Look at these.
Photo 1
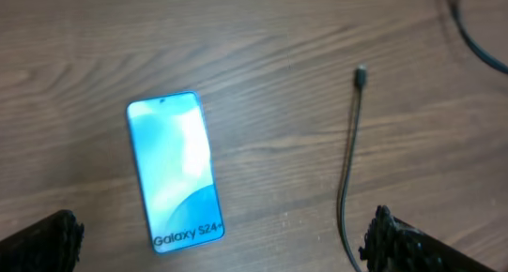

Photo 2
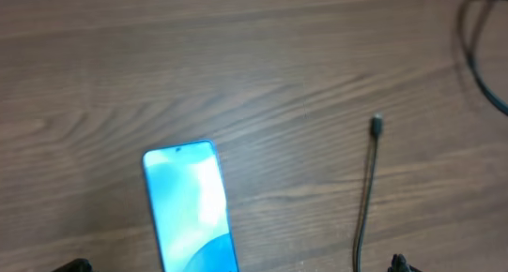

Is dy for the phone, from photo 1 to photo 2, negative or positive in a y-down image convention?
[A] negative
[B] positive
[B] positive
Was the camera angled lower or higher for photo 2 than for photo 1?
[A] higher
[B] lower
[A] higher
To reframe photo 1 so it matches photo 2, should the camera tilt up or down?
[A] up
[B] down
[A] up
